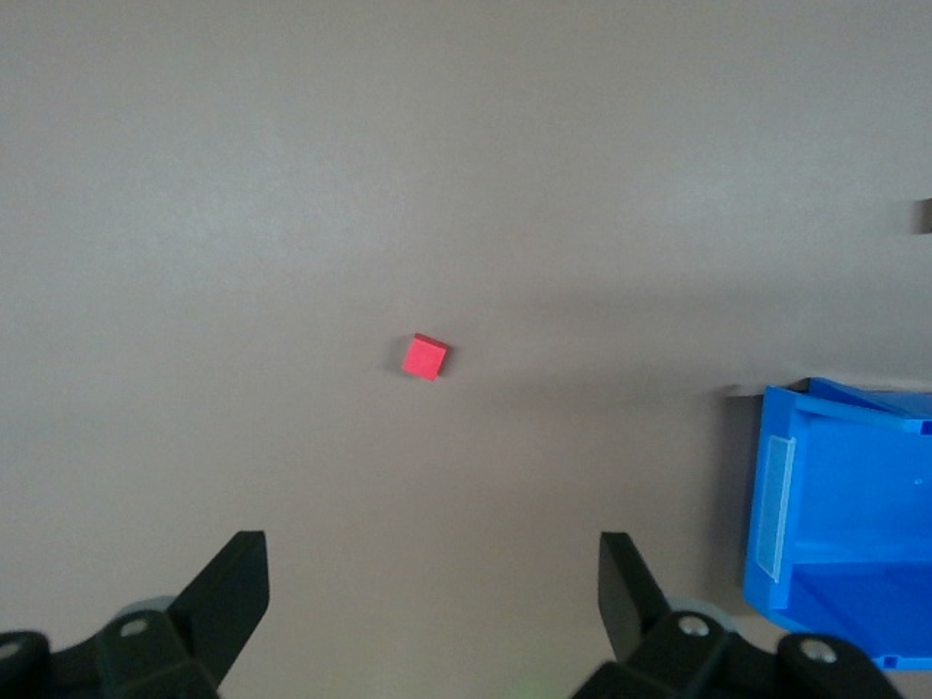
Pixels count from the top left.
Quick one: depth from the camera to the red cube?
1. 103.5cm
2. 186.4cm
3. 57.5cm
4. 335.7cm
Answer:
3
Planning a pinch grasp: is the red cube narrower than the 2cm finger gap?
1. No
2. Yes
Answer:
1
